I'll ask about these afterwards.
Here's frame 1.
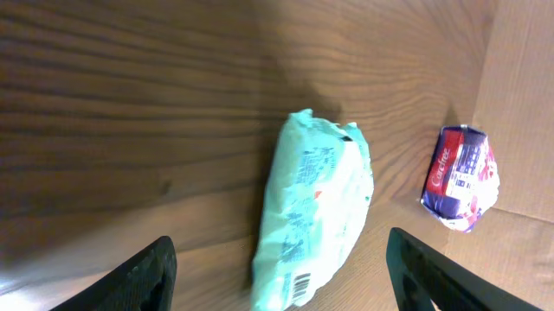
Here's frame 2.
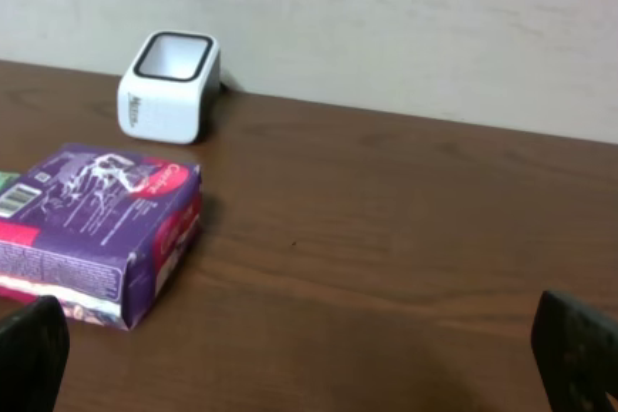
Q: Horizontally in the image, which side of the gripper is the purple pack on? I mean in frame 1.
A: right
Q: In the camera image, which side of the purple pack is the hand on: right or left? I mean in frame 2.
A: right
